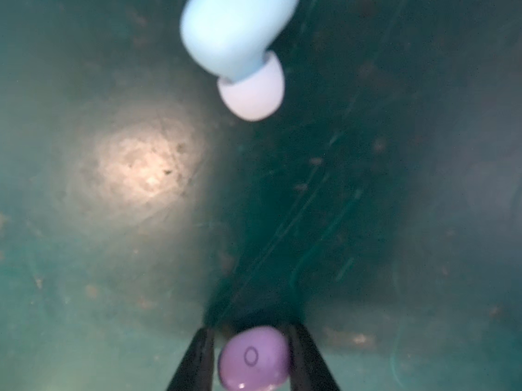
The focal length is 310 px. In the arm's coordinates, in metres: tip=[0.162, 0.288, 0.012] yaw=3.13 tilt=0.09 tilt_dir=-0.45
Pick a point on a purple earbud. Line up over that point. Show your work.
Purple earbud: pixel (252, 358)
Spot straight below the gripper: (261, 349)
Error right in the image ≈ -0.002 m
Error up in the image ≈ 0.007 m (measured in the arm's xy plane; from this camera angle, the point appears below the landing spot)
Image right, in the arm's axes = (cos(yaw), sin(yaw)) = (cos(3.13), sin(3.13)) = (-1.000, 0.012)
Image up, in the arm's axes = (-sin(yaw), cos(yaw)) = (-0.012, -1.000)
Move = error right × image right + error up × image up = -0.002 × (-1.000, 0.012) + 0.007 × (-0.012, -1.000) = (0.002, -0.007) m
Target = tip + move = (0.162, 0.288) + (0.002, -0.007) = (0.164, 0.281) m
Distance to move = √(0.002² + (-0.007)²) = 0.007 m
Already lined up (within 0.02 m)? 0.007 < 0.02, so yes
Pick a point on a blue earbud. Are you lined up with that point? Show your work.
Blue earbud: pixel (240, 15)
Spot straight below the gripper: (261, 349)
Error right in the image ≈ -0.005 m
Error up in the image ≈ 0.086 m
Image right, in the arm's axes = (cos(yaw), sin(yaw)) = (cos(3.13), sin(3.13)) = (-1.000, 0.012)
Image up, in the arm's axes = (-sin(yaw), cos(yaw)) = (-0.012, -1.000)
Move = error right × image right + error up × image up = -0.005 × (-1.000, 0.012) + 0.086 × (-0.012, -1.000) = (0.004, -0.086) m
Target = tip + move = (0.162, 0.288) + (0.004, -0.086) = (0.166, 0.202) m
Distance to move = √(0.004² + (-0.086)²) = 0.086 m
Lined up (within 0.02 m)? 0.086 ≥ 0.02, so no
